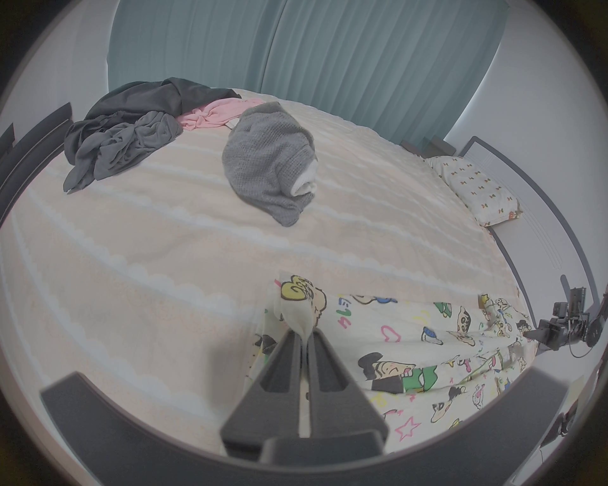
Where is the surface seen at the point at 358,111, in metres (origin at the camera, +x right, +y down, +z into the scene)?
(0.452, -1.066, 1.061)

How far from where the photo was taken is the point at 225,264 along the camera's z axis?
13.9cm

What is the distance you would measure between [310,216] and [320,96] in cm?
134.4

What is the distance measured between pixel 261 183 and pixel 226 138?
0.721 feet

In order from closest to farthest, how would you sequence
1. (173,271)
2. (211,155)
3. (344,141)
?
(173,271), (211,155), (344,141)

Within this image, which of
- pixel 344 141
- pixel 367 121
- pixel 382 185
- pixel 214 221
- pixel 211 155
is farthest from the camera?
pixel 367 121

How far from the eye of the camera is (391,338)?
118 millimetres

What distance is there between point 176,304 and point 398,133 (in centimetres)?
179.0

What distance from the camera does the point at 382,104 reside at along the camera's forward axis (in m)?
0.990

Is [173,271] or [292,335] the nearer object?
[292,335]

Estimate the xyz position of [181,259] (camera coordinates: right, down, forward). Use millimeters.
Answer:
(-109, 15, 127)

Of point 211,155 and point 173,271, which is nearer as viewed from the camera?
point 173,271

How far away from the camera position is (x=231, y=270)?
0.449ft

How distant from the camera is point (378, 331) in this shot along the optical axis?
0.121 metres

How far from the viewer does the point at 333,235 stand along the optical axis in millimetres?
197

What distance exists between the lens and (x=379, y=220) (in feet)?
0.813

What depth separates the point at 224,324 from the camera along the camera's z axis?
10.9 cm

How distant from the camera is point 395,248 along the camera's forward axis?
21.3 centimetres

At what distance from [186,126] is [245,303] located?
41.9 cm

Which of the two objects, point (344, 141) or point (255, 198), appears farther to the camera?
point (344, 141)

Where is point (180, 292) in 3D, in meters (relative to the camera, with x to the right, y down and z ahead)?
(-0.099, 0.040, 0.111)

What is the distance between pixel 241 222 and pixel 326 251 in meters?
0.098
